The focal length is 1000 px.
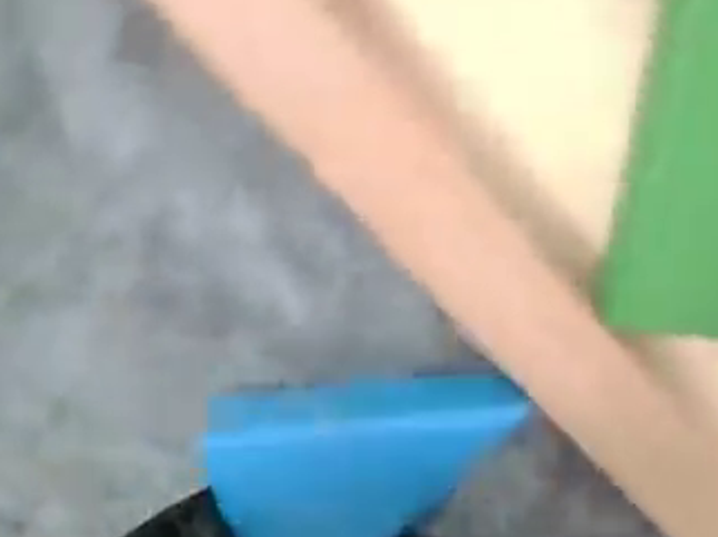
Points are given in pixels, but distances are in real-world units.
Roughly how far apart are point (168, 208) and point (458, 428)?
37 mm

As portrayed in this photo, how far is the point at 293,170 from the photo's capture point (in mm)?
99

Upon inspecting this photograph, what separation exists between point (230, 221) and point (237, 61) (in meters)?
0.019

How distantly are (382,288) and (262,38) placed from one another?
2.9 centimetres

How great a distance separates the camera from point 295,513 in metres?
0.110

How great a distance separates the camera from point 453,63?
0.092m

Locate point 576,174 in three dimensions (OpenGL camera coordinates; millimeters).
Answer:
(20, 9, -96)

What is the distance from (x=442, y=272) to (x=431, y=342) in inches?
0.55

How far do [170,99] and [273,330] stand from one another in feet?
0.086

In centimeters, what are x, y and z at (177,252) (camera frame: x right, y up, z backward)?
(-1.9, 0.2, -10.4)

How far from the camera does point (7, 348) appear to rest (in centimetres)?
11.2

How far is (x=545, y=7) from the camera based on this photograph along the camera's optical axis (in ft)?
0.295

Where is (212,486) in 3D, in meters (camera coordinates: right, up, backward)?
(-0.016, -0.024, -0.109)

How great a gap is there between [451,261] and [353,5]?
0.080 feet

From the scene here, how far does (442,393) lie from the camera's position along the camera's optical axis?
0.106m

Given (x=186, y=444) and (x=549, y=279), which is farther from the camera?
(x=186, y=444)

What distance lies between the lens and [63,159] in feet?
0.332

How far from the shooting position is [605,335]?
0.095m

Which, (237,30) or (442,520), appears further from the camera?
(442,520)

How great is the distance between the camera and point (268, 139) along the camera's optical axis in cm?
9.8
